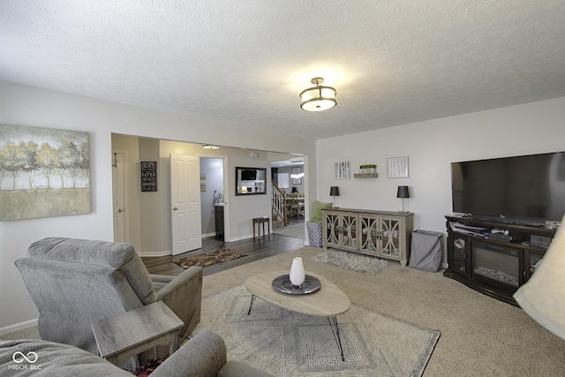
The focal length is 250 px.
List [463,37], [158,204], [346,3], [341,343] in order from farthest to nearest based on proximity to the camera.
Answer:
[158,204], [341,343], [463,37], [346,3]

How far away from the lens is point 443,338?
221 centimetres

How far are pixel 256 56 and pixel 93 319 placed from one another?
2.21m

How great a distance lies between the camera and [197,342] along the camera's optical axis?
111 cm

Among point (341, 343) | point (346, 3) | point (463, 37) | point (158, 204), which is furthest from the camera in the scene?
point (158, 204)

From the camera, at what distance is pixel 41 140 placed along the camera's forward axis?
8.12 feet

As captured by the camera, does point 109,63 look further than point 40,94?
No

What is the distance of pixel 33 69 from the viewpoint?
2.16 m

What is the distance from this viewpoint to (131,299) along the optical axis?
5.04 ft

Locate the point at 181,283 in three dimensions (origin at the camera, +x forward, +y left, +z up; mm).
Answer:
(2113, 852, -803)

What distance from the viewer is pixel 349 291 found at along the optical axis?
3.19 m

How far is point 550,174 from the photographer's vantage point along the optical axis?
2783mm

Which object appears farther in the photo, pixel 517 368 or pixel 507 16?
pixel 517 368

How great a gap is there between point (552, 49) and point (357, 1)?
69.3 inches

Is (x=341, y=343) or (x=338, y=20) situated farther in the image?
(x=341, y=343)

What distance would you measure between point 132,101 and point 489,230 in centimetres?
467

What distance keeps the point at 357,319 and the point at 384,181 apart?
2.89 meters

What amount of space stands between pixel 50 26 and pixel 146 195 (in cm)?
375

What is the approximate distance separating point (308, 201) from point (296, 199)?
487 cm

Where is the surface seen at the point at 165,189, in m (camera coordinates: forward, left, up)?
(5.05, 2.36, -0.02)

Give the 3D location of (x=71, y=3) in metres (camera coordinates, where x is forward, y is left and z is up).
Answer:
(1.40, 1.17, 1.03)

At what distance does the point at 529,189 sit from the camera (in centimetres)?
293

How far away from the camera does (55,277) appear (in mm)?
1606
